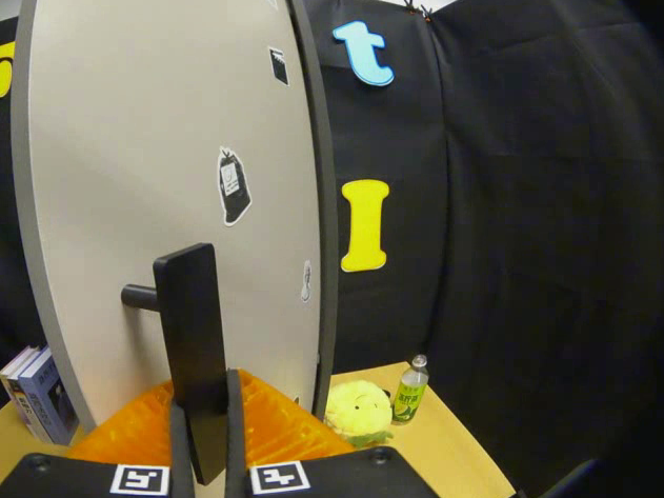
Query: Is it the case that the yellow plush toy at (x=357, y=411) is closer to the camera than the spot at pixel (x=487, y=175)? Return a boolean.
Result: True
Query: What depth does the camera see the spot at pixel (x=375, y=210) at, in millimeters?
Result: 316 millimeters
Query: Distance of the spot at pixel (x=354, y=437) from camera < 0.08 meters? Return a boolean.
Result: False
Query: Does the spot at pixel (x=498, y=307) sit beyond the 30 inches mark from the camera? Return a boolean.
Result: False
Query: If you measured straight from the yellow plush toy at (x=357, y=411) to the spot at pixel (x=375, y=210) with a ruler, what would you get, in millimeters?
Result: 195 millimeters
